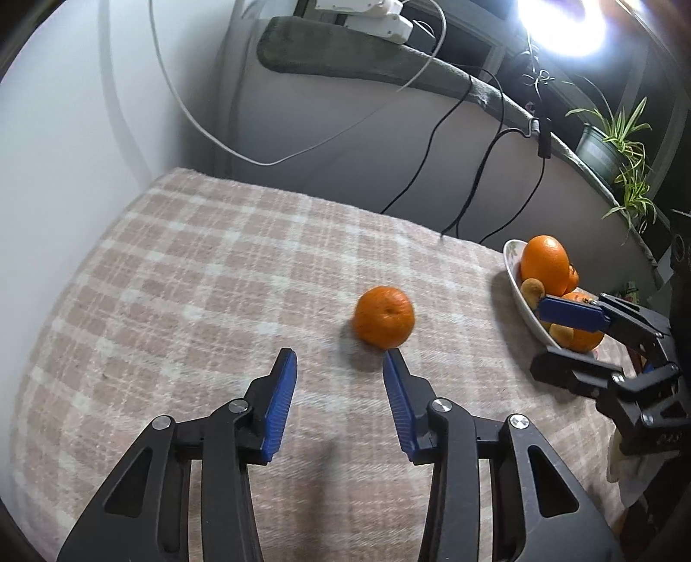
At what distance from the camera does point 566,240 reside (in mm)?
426

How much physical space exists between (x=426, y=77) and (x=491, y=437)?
381mm

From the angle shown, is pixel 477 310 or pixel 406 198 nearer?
pixel 477 310

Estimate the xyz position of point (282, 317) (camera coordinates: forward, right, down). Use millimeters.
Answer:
(161, -36, 18)

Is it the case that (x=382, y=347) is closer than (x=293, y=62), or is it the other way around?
(x=382, y=347)

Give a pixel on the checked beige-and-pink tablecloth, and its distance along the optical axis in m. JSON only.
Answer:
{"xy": [182, 277], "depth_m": 0.157}

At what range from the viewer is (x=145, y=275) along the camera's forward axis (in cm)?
14.7

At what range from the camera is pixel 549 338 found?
17.4 cm

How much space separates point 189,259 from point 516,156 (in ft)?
1.525

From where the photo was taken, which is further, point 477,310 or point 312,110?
point 312,110

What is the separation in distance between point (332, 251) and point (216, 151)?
29.8 centimetres

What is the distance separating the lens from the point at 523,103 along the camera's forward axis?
0.718 meters

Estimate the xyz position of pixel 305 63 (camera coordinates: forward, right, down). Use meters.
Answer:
(0.249, -0.045, -0.287)

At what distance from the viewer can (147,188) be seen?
0.652ft

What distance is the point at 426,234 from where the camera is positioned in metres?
0.275

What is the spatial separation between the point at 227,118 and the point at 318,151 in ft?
0.498

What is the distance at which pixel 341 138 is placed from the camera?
335 mm

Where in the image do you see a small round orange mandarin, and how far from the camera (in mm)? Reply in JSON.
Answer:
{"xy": [383, 317], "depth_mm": 151}

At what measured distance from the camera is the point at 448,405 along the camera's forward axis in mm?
76
